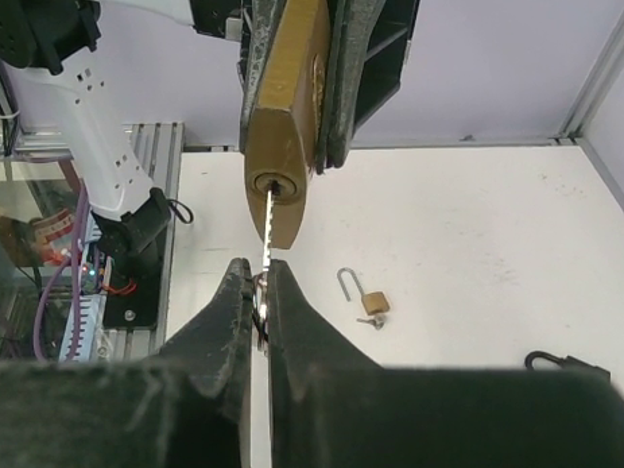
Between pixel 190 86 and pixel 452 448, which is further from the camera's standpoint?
pixel 190 86

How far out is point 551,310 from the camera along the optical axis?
2.404ft

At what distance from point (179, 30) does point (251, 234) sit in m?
0.33

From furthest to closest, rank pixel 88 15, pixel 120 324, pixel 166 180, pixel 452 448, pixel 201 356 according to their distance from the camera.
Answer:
pixel 166 180 → pixel 120 324 → pixel 88 15 → pixel 201 356 → pixel 452 448

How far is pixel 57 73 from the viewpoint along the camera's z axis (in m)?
0.45

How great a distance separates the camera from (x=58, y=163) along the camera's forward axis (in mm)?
871

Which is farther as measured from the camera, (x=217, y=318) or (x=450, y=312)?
(x=450, y=312)

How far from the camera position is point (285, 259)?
29.48 inches

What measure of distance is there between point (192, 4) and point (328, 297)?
0.47 metres

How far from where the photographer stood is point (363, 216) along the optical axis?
81.1 cm

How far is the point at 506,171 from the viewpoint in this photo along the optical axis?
900 mm

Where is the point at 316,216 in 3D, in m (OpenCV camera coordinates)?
(0.005, -0.027, 0.803)

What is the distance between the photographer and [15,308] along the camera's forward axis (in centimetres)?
101.9

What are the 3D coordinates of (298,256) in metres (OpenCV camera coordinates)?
(-0.020, 0.032, 0.754)

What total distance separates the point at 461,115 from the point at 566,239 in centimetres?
29.9

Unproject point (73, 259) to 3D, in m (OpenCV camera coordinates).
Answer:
(-0.332, 0.036, 0.706)

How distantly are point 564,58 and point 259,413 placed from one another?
3.208 ft

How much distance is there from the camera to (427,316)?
70.9 centimetres

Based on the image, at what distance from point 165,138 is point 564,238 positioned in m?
0.66

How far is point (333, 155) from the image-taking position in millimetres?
158

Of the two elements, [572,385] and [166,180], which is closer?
[572,385]

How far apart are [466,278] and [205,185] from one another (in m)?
0.42

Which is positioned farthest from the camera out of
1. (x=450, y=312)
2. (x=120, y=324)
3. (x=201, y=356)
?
(x=450, y=312)
